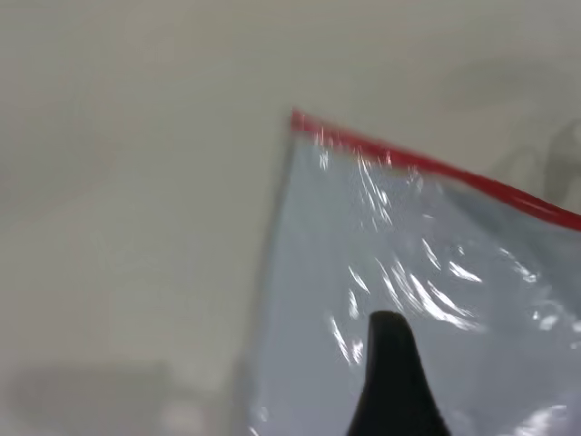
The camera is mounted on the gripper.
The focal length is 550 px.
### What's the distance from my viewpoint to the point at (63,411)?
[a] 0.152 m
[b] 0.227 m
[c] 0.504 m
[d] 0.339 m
d

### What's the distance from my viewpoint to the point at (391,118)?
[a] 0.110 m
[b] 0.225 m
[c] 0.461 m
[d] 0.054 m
c

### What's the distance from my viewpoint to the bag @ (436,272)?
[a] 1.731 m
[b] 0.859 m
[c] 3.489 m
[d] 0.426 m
d

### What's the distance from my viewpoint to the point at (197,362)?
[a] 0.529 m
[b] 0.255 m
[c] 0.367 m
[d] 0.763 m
c

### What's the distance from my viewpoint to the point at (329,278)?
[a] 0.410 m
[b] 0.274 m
a

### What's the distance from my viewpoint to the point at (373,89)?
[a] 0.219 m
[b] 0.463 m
b

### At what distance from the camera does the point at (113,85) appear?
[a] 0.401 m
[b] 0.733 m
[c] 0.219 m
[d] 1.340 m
a

